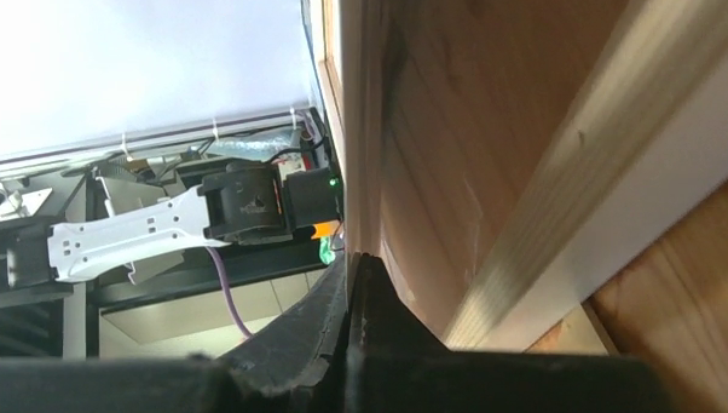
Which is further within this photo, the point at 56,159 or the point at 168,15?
the point at 56,159

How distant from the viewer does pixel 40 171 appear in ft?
3.048

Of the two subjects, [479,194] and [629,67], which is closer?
[629,67]

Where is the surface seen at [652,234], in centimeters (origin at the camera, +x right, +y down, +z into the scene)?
(5.2, 0.5, 9.2)

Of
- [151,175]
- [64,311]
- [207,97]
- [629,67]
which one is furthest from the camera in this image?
[64,311]

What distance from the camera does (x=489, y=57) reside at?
15.8 cm

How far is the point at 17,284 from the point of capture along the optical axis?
58.5 cm

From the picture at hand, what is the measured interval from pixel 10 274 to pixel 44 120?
0.352 metres

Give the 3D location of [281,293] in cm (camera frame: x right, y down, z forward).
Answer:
(-68.3, 72.1, 431.7)

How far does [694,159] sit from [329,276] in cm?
7.9

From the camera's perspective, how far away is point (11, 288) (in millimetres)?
584

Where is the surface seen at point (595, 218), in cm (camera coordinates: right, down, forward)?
(3.6, 0.2, 7.9)

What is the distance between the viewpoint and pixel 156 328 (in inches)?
166.27

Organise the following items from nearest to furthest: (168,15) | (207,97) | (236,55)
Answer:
(168,15), (236,55), (207,97)

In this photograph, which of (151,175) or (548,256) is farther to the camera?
(151,175)

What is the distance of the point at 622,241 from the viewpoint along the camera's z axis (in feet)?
0.301

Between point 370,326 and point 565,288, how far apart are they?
47 mm

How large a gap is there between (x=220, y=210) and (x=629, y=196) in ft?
1.721

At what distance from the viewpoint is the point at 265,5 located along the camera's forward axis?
73.3cm

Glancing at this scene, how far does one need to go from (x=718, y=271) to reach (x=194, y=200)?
54.3 cm

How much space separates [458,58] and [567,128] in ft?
0.362

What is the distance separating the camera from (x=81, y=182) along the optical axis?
991mm

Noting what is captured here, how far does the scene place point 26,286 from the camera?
58.6 centimetres
